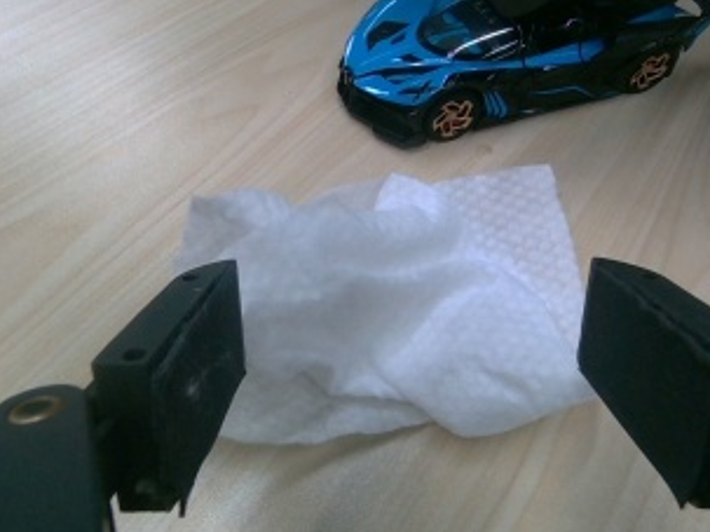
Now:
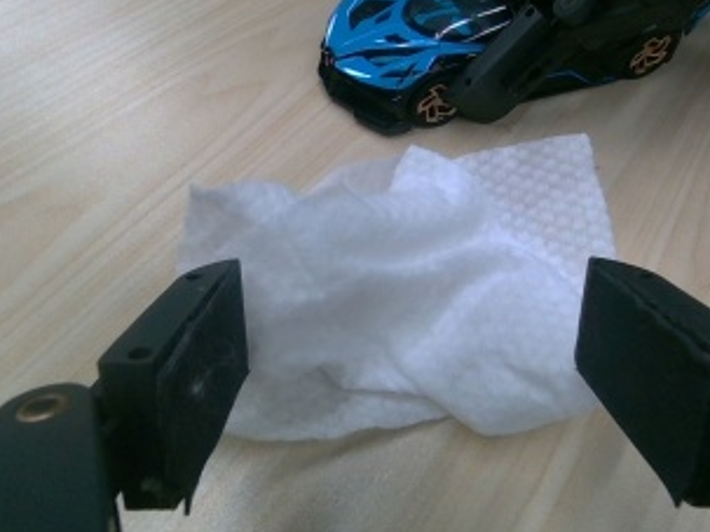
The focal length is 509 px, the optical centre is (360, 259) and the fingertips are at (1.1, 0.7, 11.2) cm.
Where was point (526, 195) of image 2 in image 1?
[496, 218]
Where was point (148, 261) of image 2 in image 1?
[144, 278]
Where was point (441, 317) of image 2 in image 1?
[420, 327]
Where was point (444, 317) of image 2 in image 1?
[422, 327]
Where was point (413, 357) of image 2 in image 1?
[395, 365]
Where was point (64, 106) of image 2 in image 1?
[66, 131]
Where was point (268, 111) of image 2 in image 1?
[260, 133]
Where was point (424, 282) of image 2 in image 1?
[407, 291]
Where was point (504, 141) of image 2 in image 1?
[477, 169]
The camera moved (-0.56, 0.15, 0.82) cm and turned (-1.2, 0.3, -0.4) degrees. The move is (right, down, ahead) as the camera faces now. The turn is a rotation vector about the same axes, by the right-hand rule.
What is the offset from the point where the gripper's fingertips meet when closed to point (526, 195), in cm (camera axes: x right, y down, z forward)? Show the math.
Match in image 1: (496, 218)
Lens distortion: small
Without the rotation = (496, 218) rotated by (1.2, -0.3, 0.4) degrees = (494, 208)
Parallax in x = 494 - 526 = -32 px
Pixels from centre = 494 - 360 = 134 px
Depth = (focal length * move right - pixels from centre * move ahead) / parallax = (509 * (-0.56) - 134 * 0.82) / (-32) = (-285.04 - 109.88) / (-32) = -394.92 / (-32) = 12.3 cm
Right of the camera = (x - centre x) * depth / focal length = (526 - 360) * 12.3 / 509 = 4.0 cm
Down from the camera = (y - centre y) * depth / focal length = (195 - 259) * 12.3 / 509 = -1.5 cm
From the fingertips = (right, down, depth) - fingertips = (4.0, -1.5, 12.3) - (1.1, 0.7, 11.2) = (2.9, -2.2, 1.1) cm
Between the fingers? no
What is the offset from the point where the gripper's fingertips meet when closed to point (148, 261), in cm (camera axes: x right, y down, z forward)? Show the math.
Match in image 1: (144, 278)
Lens distortion: small
Without the rotation = (144, 278) rotated by (1.2, -0.3, 0.4) degrees = (141, 266)
Parallax in x = 141 - 148 = -7 px, too small to triangulate
Depth by eye: about 14.8 cm
Right of the camera = (x - centre x) * depth / focal length = (148 - 360) * 14.8 / 509 = -6.2 cm
Down from the camera = (y - centre y) * depth / focal length = (261 - 259) * 14.8 / 509 = 0.1 cm
From the fingertips = (right, down, depth) - fingertips = (-6.2, 0.1, 14.8) - (1.1, 0.7, 11.2) = (-7.3, -0.6, 3.6) cm
Between the fingers? no
